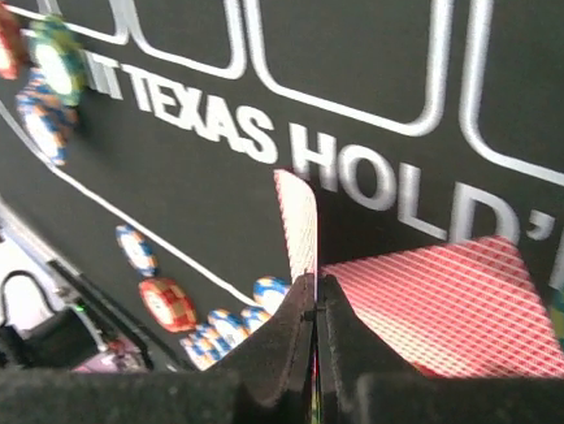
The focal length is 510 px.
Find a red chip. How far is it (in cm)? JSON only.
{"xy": [166, 302], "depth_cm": 32.8}
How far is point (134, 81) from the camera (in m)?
0.241
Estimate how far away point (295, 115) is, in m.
0.175
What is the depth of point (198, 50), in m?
0.195
